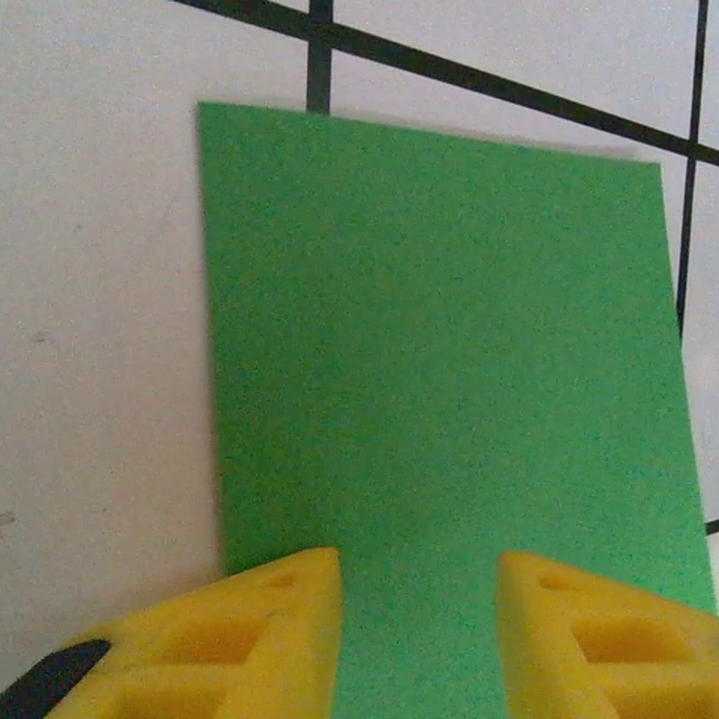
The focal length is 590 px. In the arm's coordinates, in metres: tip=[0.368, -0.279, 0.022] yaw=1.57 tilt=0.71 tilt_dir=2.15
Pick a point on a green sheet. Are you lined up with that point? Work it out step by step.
Green sheet: pixel (448, 375)
Spot straight below the gripper: (376, 554)
Error right in the image ~ 0.015 m
Error up in the image ~ 0.030 m
Image right, in the arm's axes = (cos(yaw), sin(yaw)) = (cos(1.57), sin(1.57)) = (0.001, 1.000)
Image up, in the arm's axes = (-sin(yaw), cos(yaw)) = (-1.000, 0.001)
Move = error right * image right + error up * image up = 0.015 * (0.001, 1.000) + 0.030 * (-1.000, 0.001) = (-0.030, 0.015) m
New position = tip + move = (0.368, -0.279) + (-0.030, 0.015) = (0.338, -0.264) m
Length of the move = sqrt((-0.030)**2 + 0.015**2) = 0.034 m
Lined up (within 0.02 m)? 0.034 >= 0.02, so no
